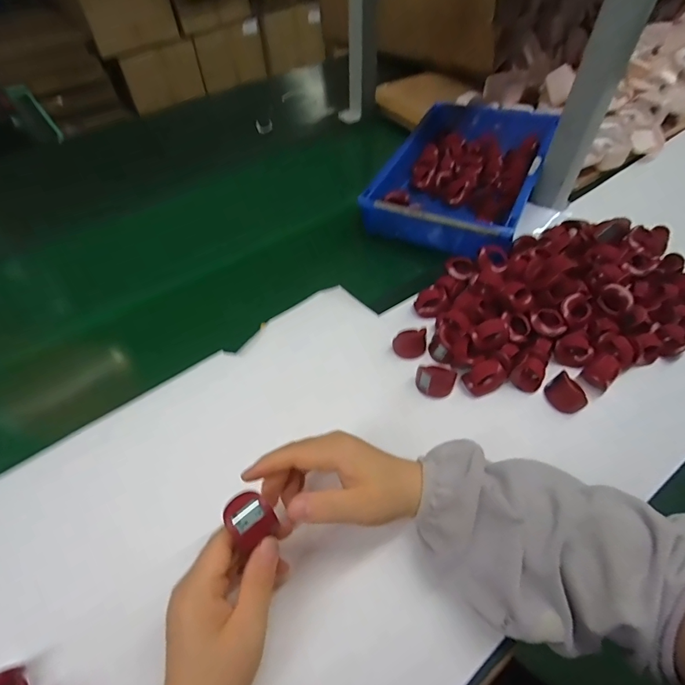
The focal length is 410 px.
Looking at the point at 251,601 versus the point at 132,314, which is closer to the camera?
the point at 251,601

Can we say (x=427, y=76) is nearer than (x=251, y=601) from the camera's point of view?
No

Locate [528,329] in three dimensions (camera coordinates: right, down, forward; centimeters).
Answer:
(19.6, -1.4, 43.6)

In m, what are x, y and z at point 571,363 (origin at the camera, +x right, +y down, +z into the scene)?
(0.249, 0.023, 0.450)

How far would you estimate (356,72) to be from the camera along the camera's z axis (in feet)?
2.589

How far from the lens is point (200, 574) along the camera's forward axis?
0.268m

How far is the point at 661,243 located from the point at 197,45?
2459 millimetres

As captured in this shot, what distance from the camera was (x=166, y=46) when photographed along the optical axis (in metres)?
2.101

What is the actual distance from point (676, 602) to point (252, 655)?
27.0 cm

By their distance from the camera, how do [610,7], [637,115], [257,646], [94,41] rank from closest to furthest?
[257,646] < [610,7] < [637,115] < [94,41]

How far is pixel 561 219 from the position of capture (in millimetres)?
582

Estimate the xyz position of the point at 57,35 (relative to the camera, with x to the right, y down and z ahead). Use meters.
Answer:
(-1.270, -1.368, 1.845)

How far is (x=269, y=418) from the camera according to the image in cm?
49.0

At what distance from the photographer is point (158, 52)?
209.7cm

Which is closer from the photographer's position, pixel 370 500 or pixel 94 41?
pixel 370 500

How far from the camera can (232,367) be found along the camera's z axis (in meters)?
0.475

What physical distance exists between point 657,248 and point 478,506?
462 mm

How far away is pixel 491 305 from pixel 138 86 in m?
2.410

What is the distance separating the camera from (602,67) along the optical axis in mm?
455

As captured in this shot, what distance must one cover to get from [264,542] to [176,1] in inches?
102.40

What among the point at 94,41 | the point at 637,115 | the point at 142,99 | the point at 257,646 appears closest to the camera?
the point at 257,646

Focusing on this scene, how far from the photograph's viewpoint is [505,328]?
42.3 cm

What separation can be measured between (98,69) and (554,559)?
8.543ft
